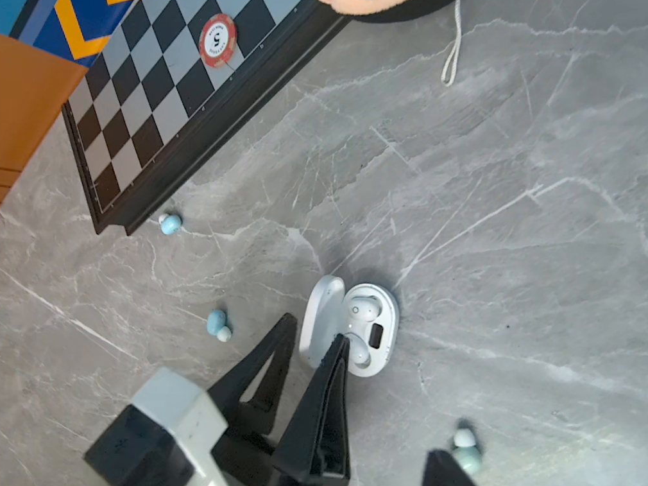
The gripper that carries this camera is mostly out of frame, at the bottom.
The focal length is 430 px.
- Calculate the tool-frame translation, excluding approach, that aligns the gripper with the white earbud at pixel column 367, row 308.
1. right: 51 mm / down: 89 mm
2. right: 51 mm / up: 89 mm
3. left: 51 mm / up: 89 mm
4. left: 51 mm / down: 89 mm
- 1
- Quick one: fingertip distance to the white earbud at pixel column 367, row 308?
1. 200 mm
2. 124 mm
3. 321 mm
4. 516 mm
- 1
